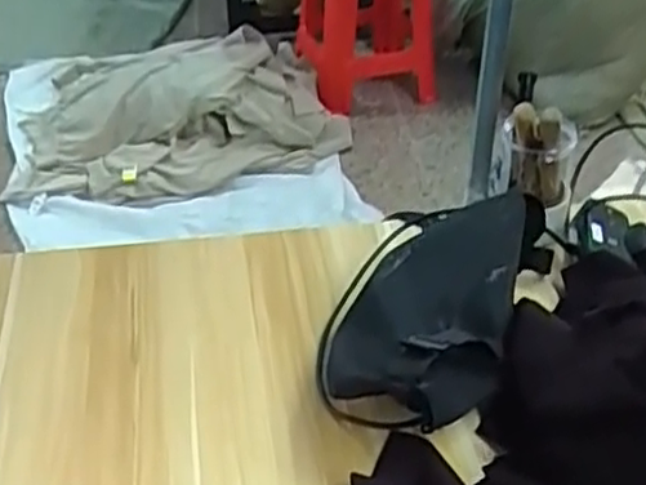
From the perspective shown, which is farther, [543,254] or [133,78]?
[133,78]

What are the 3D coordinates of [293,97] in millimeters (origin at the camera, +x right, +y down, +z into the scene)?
(-86, -420, 2589)

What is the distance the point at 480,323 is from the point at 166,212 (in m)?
1.54

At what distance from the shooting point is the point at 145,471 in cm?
69.1

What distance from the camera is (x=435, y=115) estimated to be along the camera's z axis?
2.83 metres

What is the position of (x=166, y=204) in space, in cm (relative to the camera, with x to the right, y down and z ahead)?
(-38.7, -9.4, 221.2)

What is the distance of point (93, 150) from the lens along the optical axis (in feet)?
7.76

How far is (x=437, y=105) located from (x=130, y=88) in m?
0.96

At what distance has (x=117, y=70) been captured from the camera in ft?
8.67

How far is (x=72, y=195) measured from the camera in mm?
2197

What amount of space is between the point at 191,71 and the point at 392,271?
192.9cm

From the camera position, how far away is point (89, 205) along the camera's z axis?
2.18 meters

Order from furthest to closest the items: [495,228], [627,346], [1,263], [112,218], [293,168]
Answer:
[293,168], [112,218], [1,263], [495,228], [627,346]

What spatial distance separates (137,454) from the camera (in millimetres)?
715

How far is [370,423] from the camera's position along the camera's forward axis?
708 millimetres

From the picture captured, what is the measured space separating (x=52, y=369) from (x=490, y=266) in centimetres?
40.8

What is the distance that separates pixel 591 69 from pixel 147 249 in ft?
6.99

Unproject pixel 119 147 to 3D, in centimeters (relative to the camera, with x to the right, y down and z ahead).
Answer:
(-53.4, -24.8, 233.2)

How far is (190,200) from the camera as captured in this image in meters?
2.22

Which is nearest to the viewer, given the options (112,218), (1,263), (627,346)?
(627,346)

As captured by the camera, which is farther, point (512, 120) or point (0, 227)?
point (0, 227)

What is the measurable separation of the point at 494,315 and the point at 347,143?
191.2 centimetres

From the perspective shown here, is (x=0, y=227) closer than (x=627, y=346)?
No
